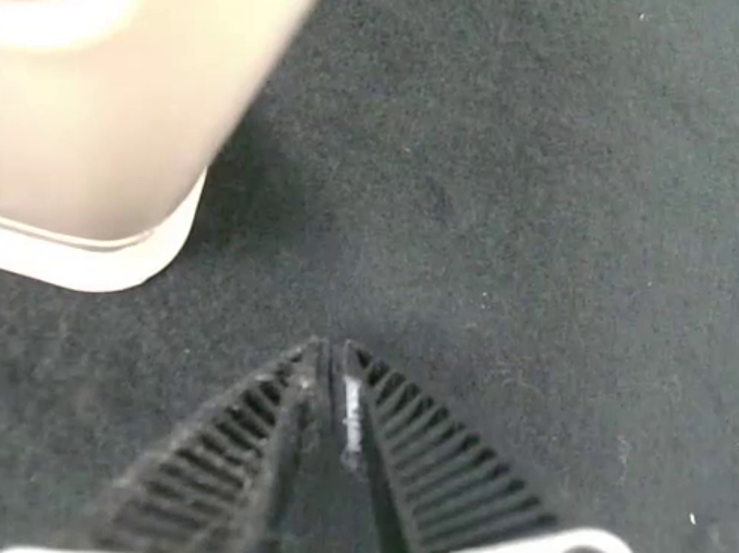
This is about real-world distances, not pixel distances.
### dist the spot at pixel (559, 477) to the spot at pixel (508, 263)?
Roughly 0.049 meters.

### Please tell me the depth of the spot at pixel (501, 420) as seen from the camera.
Close to 0.152 meters.

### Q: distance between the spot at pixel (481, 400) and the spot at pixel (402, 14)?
My estimate is 0.091 meters.

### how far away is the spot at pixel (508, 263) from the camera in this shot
0.158 meters.

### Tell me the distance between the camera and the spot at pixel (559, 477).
Roughly 0.155 meters.

